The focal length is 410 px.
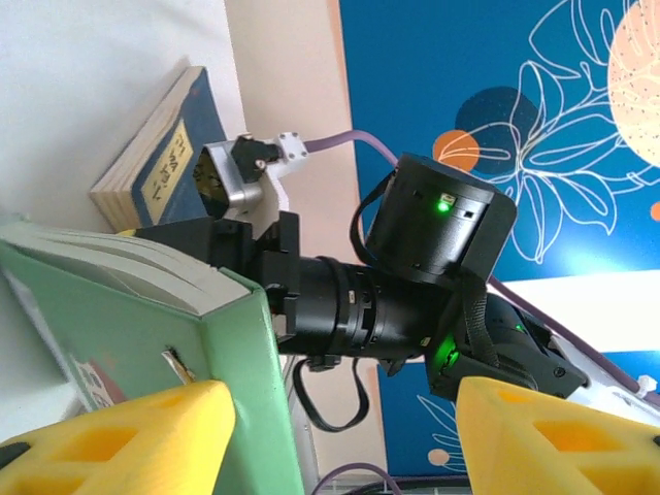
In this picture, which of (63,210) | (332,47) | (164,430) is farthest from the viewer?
(332,47)

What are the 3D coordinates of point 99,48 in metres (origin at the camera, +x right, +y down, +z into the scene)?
(-0.139, -0.119, 0.241)

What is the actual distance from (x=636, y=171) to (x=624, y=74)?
12.3cm

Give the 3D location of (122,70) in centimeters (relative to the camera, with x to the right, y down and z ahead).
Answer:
(-13.6, -11.5, 26.2)

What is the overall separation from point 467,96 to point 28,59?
18.45 inches

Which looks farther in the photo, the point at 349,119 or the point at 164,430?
the point at 349,119

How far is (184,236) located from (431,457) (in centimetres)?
65.6

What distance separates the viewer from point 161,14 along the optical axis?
31.7cm

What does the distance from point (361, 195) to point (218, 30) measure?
266 mm

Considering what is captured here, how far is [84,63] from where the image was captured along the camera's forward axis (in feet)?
0.745

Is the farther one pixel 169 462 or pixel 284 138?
pixel 284 138

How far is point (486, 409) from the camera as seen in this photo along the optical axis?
77 mm

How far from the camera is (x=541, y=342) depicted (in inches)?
9.88

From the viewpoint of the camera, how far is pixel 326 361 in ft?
0.719

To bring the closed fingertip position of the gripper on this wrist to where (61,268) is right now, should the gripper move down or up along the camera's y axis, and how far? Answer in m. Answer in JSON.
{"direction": "up", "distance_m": 0.027}

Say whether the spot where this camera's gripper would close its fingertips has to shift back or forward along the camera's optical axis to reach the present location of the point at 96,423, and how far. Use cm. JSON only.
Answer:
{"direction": "back", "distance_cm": 2.2}

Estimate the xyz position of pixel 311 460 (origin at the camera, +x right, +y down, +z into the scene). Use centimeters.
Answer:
(-3.1, 35.4, 66.9)

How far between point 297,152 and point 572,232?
46.9cm

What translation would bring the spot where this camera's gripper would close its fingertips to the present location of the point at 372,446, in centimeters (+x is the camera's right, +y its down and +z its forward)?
(7.0, 30.2, 59.0)

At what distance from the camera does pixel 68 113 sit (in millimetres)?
213

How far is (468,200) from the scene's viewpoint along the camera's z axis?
213mm

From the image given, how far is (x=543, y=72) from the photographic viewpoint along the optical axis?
0.500 metres

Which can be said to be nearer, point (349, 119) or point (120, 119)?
point (120, 119)

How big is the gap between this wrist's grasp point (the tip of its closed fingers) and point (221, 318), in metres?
0.033

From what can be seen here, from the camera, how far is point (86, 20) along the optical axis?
0.232 meters

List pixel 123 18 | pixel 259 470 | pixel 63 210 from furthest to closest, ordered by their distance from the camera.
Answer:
pixel 123 18 > pixel 63 210 > pixel 259 470

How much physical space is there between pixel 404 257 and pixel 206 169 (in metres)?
0.128
